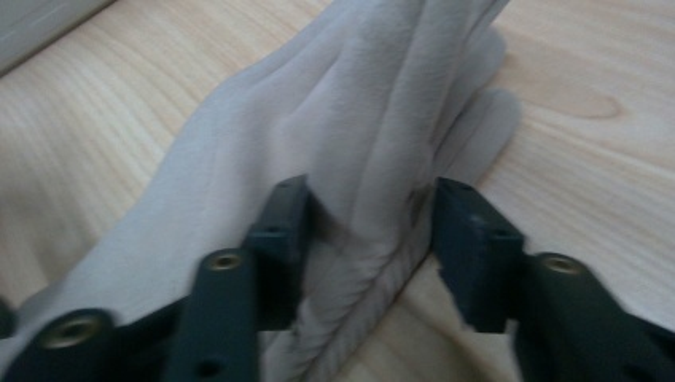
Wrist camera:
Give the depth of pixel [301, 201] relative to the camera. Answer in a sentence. I'd estimate 0.086 m.
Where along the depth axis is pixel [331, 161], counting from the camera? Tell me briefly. Approximately 0.090 m.
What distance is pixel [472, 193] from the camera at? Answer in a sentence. It's about 0.086 m away.
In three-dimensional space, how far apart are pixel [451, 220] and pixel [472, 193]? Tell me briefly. Estimated: 0.009 m.
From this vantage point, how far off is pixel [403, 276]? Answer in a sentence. Its depth is about 0.091 m.
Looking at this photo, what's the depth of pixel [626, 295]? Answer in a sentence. The camera is 0.094 m from pixel [626, 295].
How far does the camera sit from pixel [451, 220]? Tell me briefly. About 0.083 m from the camera.
